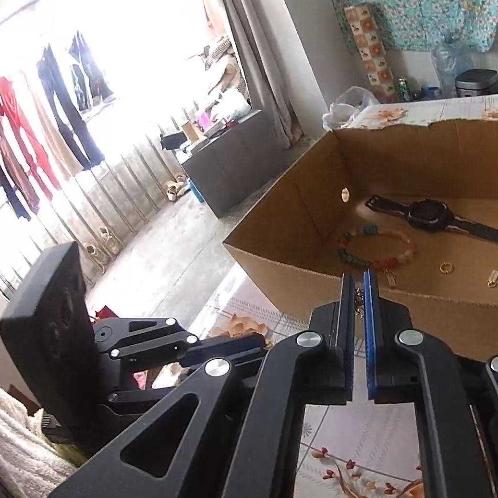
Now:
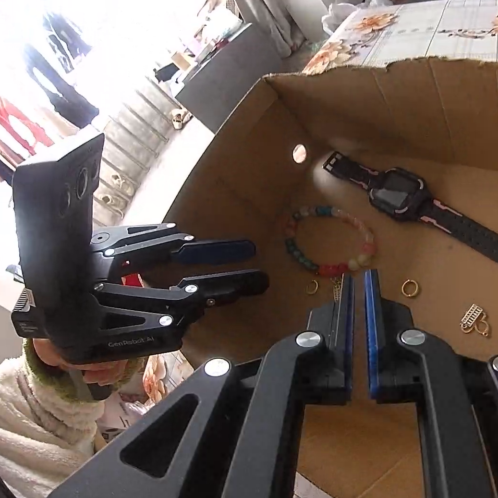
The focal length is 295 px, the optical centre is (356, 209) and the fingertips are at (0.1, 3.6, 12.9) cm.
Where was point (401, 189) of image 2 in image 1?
[431, 210]
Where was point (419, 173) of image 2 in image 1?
[442, 201]
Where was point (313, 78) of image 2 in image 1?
[373, 132]
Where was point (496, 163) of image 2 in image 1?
[494, 192]
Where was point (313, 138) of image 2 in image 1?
[356, 184]
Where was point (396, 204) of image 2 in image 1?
[429, 218]
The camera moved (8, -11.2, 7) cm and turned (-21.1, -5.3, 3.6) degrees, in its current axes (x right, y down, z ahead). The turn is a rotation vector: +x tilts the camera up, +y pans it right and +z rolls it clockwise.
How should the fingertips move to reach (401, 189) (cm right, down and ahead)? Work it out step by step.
Same point in image 1: (431, 210)
Lens distortion: small
Corrected for the turn = (431, 210) rotated by (21.1, 5.3, -3.6) degrees = (464, 88)
Disparity in y = 88 - 189 = -101 px
Pixels from centre = 88 - 209 = -121 px
Depth = (focal length * move down - pixels from centre * move ahead) / disparity = (295 * (-11.2) - (-121) * 7) / (-101) = (-3304 - (-847)) / (-101) = -2457 / (-101) = 24.3 cm
Right of the camera = (x - centre x) * depth / focal length = (401 - 356) * 24.3 / 295 = 3.7 cm
Down from the camera = (y - centre y) * depth / focal length = (189 - 209) * 24.3 / 295 = -1.6 cm
Offset = (right, down, depth) - fingertips = (3.7, -1.6, 24.3) - (0.1, 3.6, 12.9) = (3.6, -5.2, 11.4) cm
If I closed now, would that point be between the fingertips? no
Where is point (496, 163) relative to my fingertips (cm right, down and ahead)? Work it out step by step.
Same point in image 1: (494, 192)
Lens distortion: significant, but it mostly cancels in the depth
Corrected for the turn = (494, 192) rotated by (21.1, 5.3, -3.6) degrees = (541, 59)
Disparity in y = 59 - 163 = -104 px
Pixels from centre = 59 - 209 = -150 px
Depth = (focal length * move down - pixels from centre * move ahead) / disparity = (295 * (-11.2) - (-150) * 7) / (-104) = (-3304 - (-1050)) / (-104) = -2254 / (-104) = 21.7 cm
Right of the camera ~ 11.4 cm
Down from the camera ~ -3.7 cm
Offset = (right, down, depth) - fingertips = (11.4, -3.7, 21.7) - (0.1, 3.6, 12.9) = (11.3, -7.3, 8.8) cm
If I closed now, would that point be between the fingertips? no
